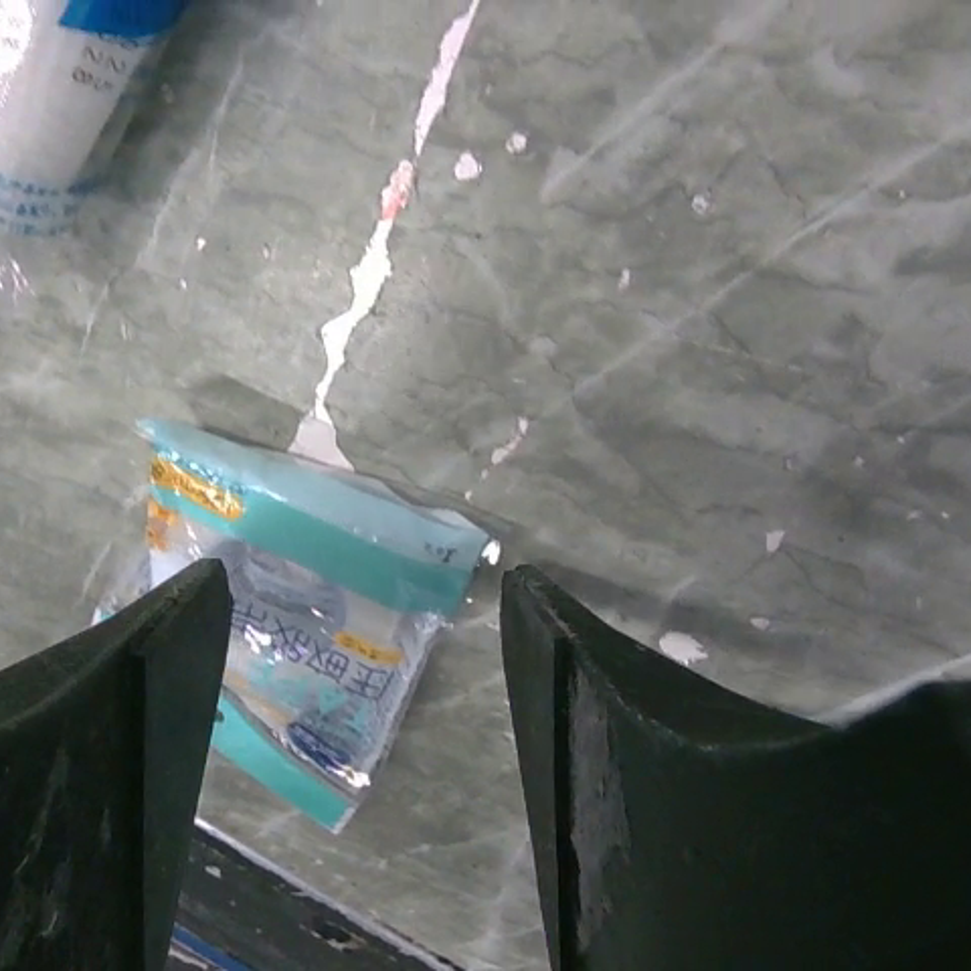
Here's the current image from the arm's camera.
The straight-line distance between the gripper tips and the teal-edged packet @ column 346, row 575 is 6 mm.
